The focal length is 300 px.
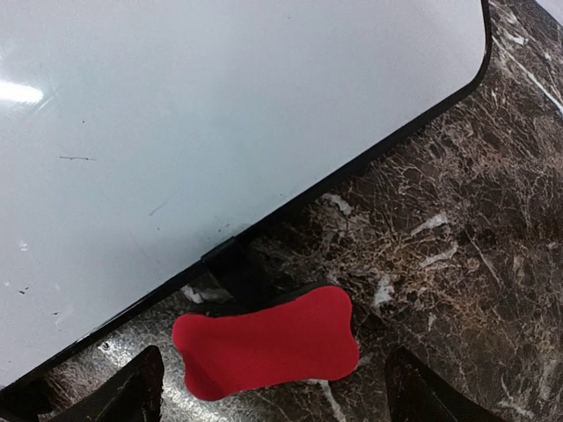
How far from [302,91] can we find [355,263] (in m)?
0.079

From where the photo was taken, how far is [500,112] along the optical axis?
14.3cm

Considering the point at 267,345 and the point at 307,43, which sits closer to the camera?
the point at 307,43

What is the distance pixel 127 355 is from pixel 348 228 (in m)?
0.121

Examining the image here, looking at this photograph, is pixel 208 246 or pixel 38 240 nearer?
pixel 38 240

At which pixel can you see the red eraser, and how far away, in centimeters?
(264, 341), 10.5 centimeters

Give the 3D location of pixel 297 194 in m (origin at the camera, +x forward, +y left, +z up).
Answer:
(0.103, -0.008, 0.006)

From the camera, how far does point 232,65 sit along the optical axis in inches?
2.84

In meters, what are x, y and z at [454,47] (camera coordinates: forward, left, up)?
(0.097, -0.075, 0.068)

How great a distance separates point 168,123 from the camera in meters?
0.073

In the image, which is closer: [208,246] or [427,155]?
[208,246]

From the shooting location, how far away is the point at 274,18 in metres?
0.069

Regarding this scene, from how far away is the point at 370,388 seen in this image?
121 mm

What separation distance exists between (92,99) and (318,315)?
101 mm

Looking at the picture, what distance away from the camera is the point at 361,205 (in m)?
0.133

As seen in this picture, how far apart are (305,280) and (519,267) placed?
0.413ft

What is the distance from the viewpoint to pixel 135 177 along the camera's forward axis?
77 millimetres

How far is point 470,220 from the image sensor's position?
0.133 m
